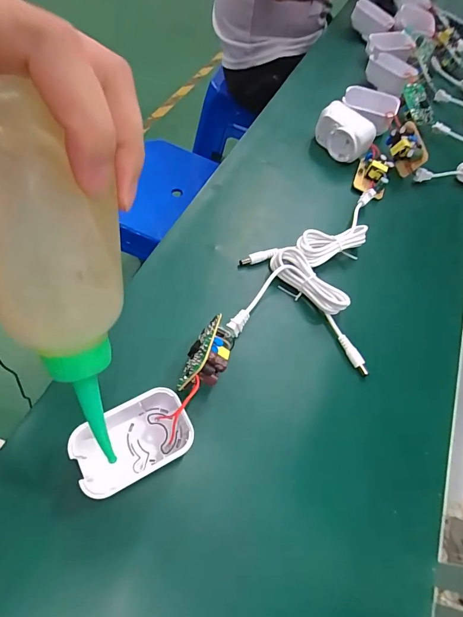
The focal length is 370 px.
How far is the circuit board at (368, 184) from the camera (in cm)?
43.5
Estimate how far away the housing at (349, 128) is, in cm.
44.5
